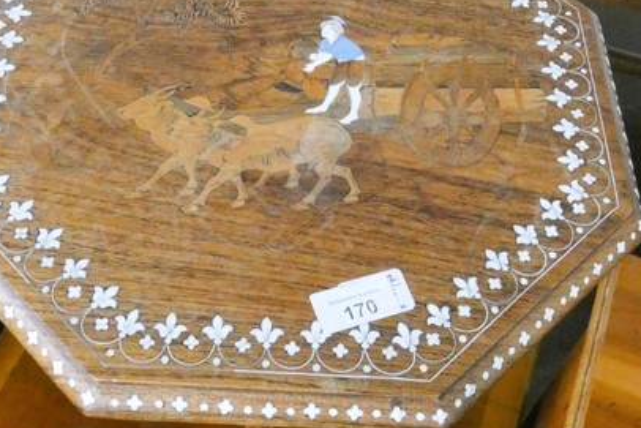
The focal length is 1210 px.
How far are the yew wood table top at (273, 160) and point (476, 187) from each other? 0.134 meters.
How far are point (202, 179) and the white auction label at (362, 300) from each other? 0.134 meters.
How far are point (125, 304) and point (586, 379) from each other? 0.341 meters.
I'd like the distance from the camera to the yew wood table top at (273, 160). 0.801 meters.
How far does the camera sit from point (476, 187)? 0.799 meters.
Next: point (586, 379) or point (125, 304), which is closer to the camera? Point (125, 304).
